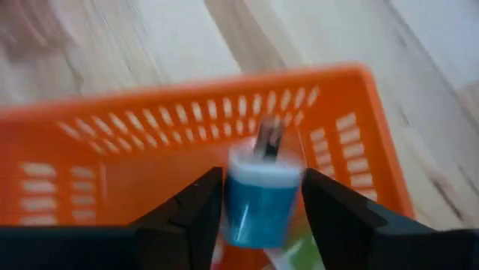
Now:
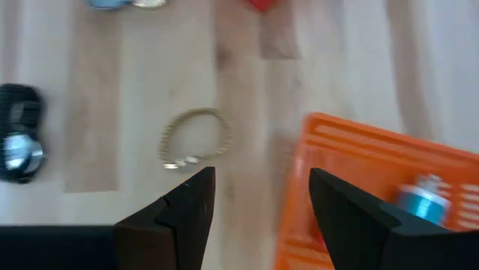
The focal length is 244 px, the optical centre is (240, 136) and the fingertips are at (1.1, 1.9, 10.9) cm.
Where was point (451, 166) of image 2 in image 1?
[299, 104]
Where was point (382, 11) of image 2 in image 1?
out of view
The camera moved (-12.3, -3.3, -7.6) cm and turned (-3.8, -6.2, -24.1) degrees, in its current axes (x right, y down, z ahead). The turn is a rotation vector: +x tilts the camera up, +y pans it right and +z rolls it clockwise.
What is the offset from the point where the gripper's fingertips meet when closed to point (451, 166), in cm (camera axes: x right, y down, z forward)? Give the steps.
In image 1: (299, 104)
Lens distortion: small
Without the rotation = (299, 104) rotated by (3.8, 6.2, 24.1) degrees = (339, 120)
Parallax in x = 339 - 451 = -112 px
Pixels from centre = 339 - 240 = 99 px
Depth = (focal length * move right - pixels from centre * move ahead) / parallax = (244 * (-12.3) - 99 * (-7.6)) / (-112) = (-3001.2 - (-752.4)) / (-112) = -2248.8 / (-112) = 20.1 cm
Right of the camera: about 17.7 cm
Down from the camera: about 2.5 cm
From the fingertips = (right, down, depth) - fingertips = (17.7, 2.5, 20.1) - (1.1, 1.9, 10.9) = (16.6, 0.6, 9.2) cm
Between the fingers? no
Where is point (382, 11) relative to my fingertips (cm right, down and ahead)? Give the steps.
In image 1: out of view, so can't triangulate
Depth by eye: about 24.4 cm
Right of the camera: about 14.5 cm
Down from the camera: about -12.7 cm
From the fingertips = (right, down, depth) - fingertips = (14.5, -12.7, 24.4) - (1.1, 1.9, 10.9) = (13.4, -14.6, 13.5) cm
Between the fingers? no
